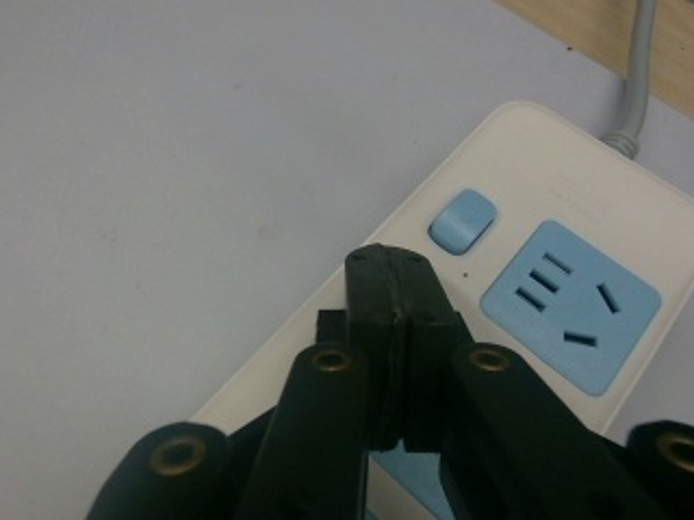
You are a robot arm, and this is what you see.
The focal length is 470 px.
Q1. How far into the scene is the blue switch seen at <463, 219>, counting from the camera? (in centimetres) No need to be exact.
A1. Around 12 centimetres.

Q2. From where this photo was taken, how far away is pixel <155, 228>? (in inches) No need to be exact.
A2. Around 6 inches.

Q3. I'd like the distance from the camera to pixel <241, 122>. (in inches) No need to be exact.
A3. Around 7 inches.

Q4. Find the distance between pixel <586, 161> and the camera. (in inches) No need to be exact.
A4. Around 5 inches.

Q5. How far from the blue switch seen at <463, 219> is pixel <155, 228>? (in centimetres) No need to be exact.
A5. Around 10 centimetres.

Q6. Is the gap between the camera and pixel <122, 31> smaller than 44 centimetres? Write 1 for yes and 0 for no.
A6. 1

